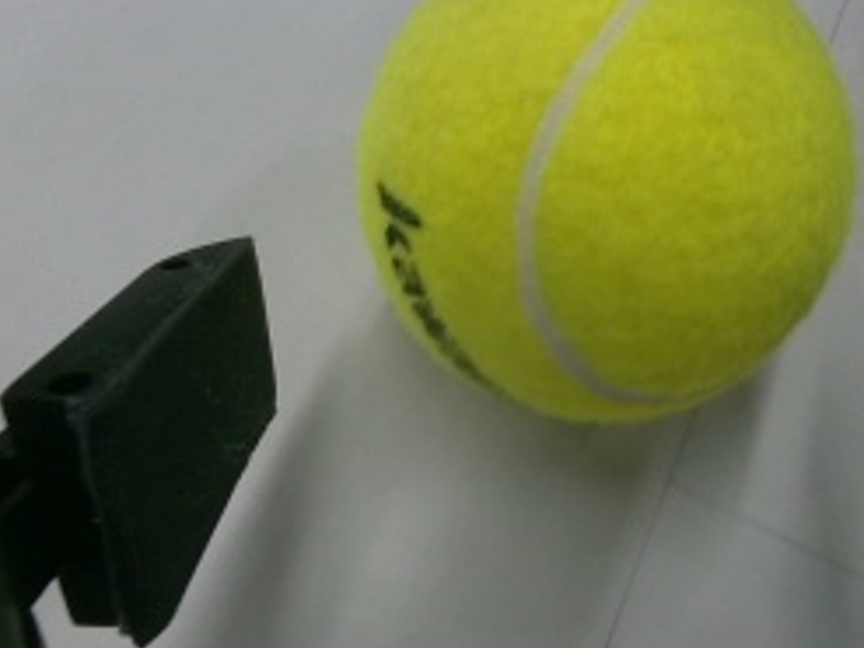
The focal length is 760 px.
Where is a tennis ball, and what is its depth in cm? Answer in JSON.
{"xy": [606, 166], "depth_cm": 7.7}
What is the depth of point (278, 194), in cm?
13.6
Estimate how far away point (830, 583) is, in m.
0.12
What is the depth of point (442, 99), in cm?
8.2
